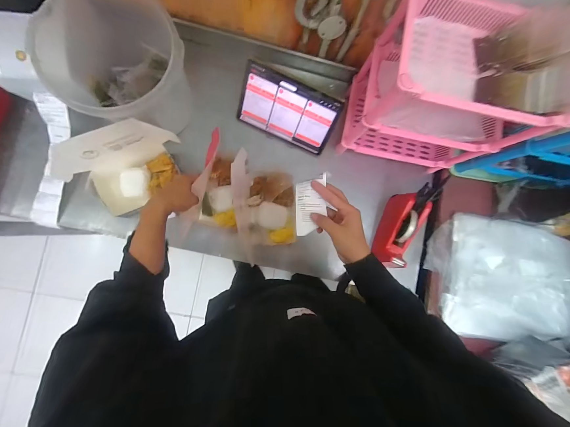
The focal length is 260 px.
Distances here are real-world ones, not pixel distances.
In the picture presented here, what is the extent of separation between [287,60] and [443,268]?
2.331ft

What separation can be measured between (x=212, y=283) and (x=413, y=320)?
125.0 cm

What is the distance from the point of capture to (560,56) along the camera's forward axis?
0.401m

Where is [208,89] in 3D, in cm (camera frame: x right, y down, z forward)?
(-22.5, -36.7, 75.0)

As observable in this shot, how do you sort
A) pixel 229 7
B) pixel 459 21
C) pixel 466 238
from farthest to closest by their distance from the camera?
pixel 466 238
pixel 229 7
pixel 459 21

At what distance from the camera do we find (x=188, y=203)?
50.1cm

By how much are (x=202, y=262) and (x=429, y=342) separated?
126.8 centimetres

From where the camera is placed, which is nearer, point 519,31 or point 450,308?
point 519,31

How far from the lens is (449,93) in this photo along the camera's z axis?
17.88 inches

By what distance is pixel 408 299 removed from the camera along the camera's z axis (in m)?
0.398

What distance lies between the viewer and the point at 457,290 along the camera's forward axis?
26.23 inches

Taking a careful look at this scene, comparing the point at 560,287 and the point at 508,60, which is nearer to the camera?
the point at 508,60

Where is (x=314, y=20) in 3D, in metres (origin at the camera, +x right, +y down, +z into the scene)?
(0.065, -0.433, 0.571)

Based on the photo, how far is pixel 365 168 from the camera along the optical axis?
29.28 inches

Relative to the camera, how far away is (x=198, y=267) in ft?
4.660

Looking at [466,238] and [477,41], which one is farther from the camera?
[466,238]

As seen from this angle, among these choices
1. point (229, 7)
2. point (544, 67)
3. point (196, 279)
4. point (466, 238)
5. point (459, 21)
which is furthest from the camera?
point (196, 279)

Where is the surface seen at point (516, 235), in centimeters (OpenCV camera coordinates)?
(59.5, 5.7, 65.4)

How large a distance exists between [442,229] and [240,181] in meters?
0.555

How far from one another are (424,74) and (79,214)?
883 millimetres

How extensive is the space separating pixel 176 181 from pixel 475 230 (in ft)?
2.451

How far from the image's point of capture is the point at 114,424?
263mm

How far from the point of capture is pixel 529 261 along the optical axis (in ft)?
2.119
